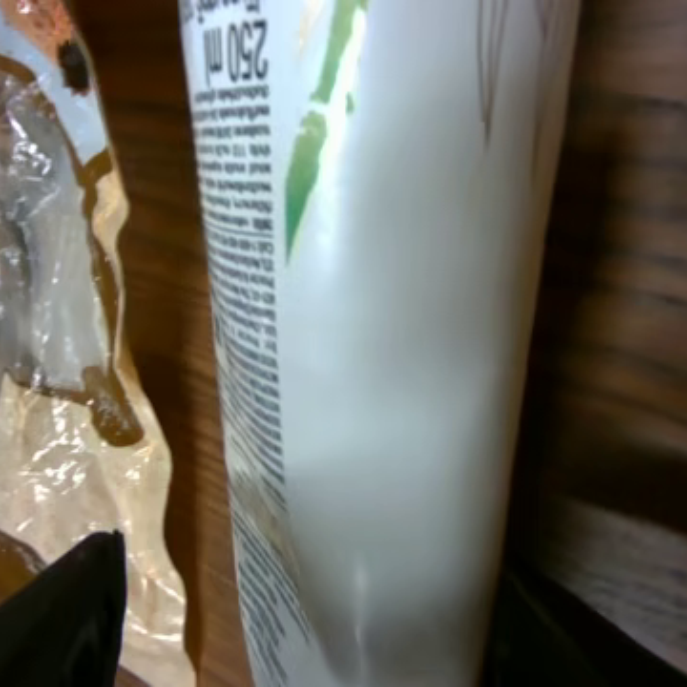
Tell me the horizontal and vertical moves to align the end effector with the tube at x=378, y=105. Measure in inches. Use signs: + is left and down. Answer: [-0.3, -2.6]
